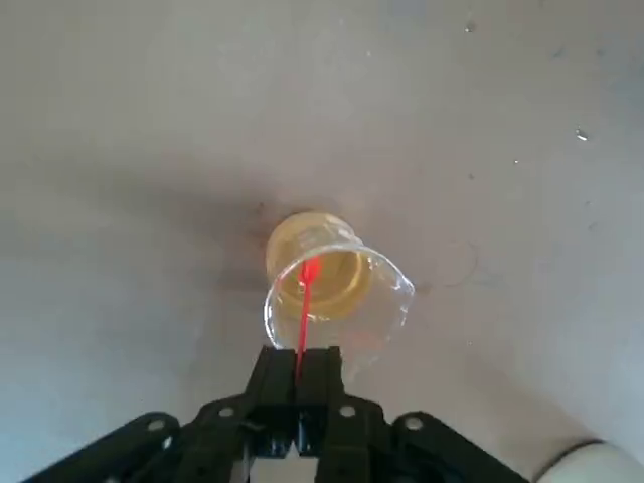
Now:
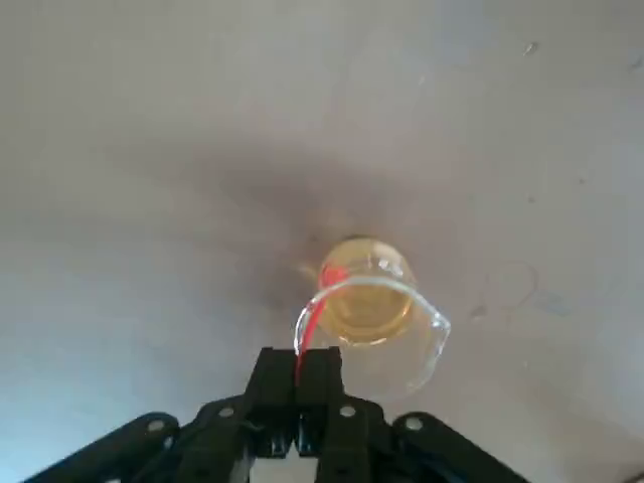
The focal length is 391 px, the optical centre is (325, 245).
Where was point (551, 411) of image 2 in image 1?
[492, 390]
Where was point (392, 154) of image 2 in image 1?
[341, 126]
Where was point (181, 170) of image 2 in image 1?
[117, 132]
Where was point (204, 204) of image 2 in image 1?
[143, 171]
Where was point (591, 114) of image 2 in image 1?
[524, 98]
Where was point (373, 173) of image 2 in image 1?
[322, 145]
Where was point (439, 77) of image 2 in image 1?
[386, 52]
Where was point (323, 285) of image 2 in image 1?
[270, 260]
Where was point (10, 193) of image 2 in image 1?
out of view
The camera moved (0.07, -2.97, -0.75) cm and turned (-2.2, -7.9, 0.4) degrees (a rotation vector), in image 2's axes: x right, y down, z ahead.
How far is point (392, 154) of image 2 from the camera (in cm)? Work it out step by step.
Match in image 1: (341, 126)
Lens distortion: small
Without the rotation = (341, 126) rotated by (2.2, 7.9, -0.4) degrees = (395, 107)
Disparity in y = 107 - 154 = -47 px
Pixels from centre = 107 - 245 = -138 px
Depth = (focal length * move down - pixels from centre * move ahead) / disparity = (391 * (-2.97) - (-138) * (-0.75)) / (-47) = (-1161.27 - 103.5) / (-47) = -1264.77 / (-47) = 26.9 cm
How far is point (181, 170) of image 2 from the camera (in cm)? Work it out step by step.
Match in image 1: (117, 132)
Lens distortion: small
Without the rotation = (117, 132) rotated by (2.2, 7.9, -0.4) degrees = (179, 124)
Disparity in y = 124 - 170 = -46 px
Pixels from centre = 124 - 245 = -121 px
Depth = (focal length * move down - pixels from centre * move ahead) / disparity = (391 * (-2.97) - (-121) * (-0.75)) / (-46) = (-1161.27 - 90.75) / (-46) = -1252.02 / (-46) = 27.2 cm
